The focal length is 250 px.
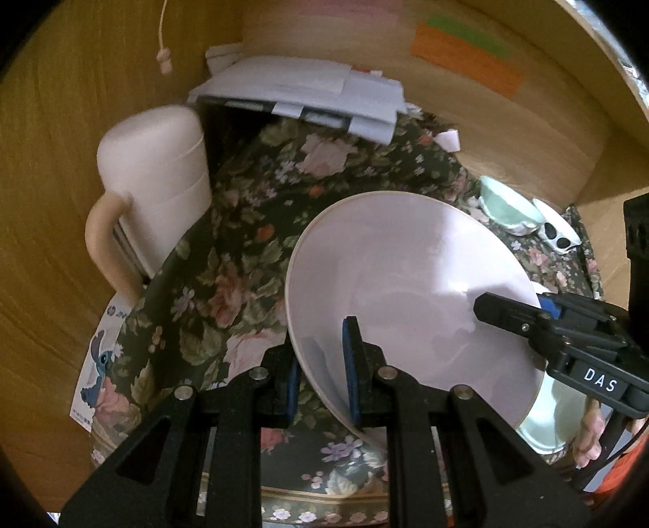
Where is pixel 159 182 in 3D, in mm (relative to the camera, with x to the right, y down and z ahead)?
(-99, -48, 121)

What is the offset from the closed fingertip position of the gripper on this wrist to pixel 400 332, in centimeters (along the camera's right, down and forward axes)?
(4.9, 1.0, 1.7)

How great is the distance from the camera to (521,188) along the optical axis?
39.8 centimetres

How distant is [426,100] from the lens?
12.59 inches

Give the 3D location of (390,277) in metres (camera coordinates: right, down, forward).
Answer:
(0.043, 0.010, 0.160)

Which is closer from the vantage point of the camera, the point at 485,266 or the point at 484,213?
the point at 485,266

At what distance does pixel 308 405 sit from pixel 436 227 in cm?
15.1

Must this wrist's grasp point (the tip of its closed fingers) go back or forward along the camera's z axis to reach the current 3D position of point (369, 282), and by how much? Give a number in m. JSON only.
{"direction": "forward", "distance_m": 0.024}

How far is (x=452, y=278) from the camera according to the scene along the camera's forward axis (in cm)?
16.4

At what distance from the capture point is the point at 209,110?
0.235 m

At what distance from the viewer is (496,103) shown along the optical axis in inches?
11.26

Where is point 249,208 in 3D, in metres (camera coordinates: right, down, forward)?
(-0.083, -0.059, 0.264)

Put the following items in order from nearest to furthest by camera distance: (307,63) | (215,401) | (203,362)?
1. (215,401)
2. (203,362)
3. (307,63)

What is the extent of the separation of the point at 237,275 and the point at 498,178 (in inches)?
19.78

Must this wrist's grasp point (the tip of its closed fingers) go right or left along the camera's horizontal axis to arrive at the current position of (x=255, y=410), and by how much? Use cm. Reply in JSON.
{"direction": "left", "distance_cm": 2.0}

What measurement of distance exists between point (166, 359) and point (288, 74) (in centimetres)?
28.9

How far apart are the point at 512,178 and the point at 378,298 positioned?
469mm

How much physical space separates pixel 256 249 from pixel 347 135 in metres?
0.155

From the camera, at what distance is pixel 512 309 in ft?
0.371

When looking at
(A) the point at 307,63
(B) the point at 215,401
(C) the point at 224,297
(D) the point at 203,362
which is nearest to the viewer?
(B) the point at 215,401

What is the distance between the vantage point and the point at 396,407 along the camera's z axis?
0.061 m

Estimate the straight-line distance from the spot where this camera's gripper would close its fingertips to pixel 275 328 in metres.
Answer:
0.064

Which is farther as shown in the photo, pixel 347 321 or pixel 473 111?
pixel 473 111

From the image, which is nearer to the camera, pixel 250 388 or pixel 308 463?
pixel 250 388

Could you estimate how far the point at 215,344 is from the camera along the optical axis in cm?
18.3

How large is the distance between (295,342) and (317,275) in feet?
0.137

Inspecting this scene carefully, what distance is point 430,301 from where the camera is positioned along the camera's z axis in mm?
160
